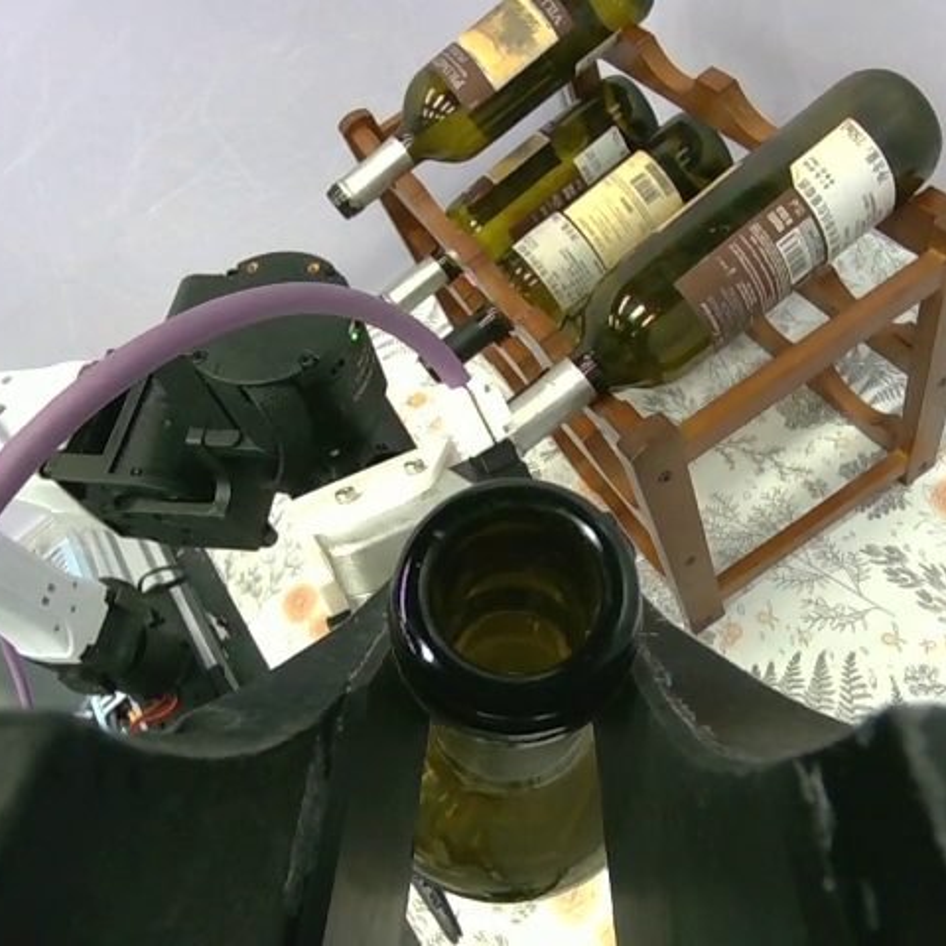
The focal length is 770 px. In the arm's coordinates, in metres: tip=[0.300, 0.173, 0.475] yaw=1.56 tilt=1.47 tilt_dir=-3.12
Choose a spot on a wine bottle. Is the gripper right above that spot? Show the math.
Wine bottle: at (830, 176)
Spot straight below the gripper: (717, 877)
Gap right in the picture ~ 0.126 m
Gap up in the picture ~ 0.279 m
Picture right, in the arm's axes = (cos(yaw), sin(yaw)) = (cos(1.56), sin(1.56)) = (0.011, 1.000)
Picture up, in the arm's axes = (-sin(yaw), cos(yaw)) = (-1.000, 0.011)
Move = gap right * picture right + gap up * picture up = 0.126 * (0.011, 1.000) + 0.279 * (-1.000, 0.011) = (-0.278, 0.129) m
Target = tip + move = (0.300, 0.173) + (-0.278, 0.129) = (0.022, 0.302) m
Distance to move = sqrt((-0.278)**2 + 0.129**2) = 0.306 m
Lined up (within 0.02 m)? 0.306 >= 0.02, so no
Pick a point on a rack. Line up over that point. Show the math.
Rack: at (633, 458)
Spot straight below the gripper: (717, 877)
Gap right in the picture ~ 0.005 m (measured parallel to the ground, though from here the point appears left of the landing spot)
Gap up in the picture ~ 0.159 m
Picture right, in the arm's axes = (cos(yaw), sin(yaw)) = (cos(1.56), sin(1.56)) = (0.011, 1.000)
Picture up, in the arm's axes = (-sin(yaw), cos(yaw)) = (-1.000, 0.011)
Move = gap right * picture right + gap up * picture up = 0.005 * (0.011, 1.000) + 0.159 * (-1.000, 0.011) = (-0.159, 0.007) m
Target = tip + move = (0.300, 0.173) + (-0.159, 0.007) = (0.141, 0.180) m
Distance to move = sqrt((-0.159)**2 + 0.007**2) = 0.159 m
Already lined up (within 0.02 m)? 0.159 >= 0.02, so no
